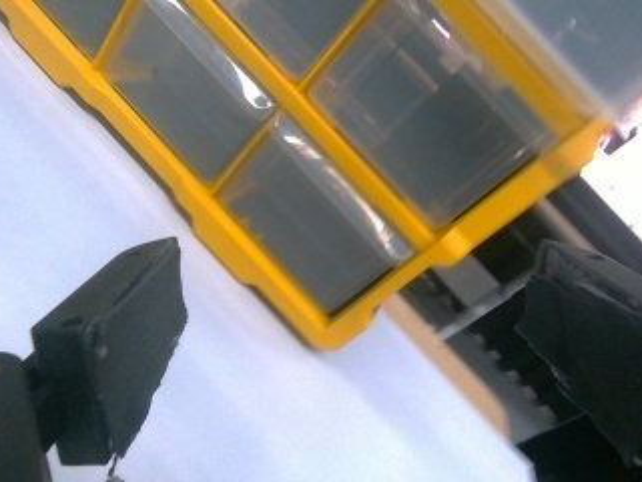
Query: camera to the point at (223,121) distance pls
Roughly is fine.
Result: roughly 282 mm
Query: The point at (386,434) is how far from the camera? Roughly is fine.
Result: roughly 308 mm
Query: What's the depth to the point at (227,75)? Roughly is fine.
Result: roughly 259 mm
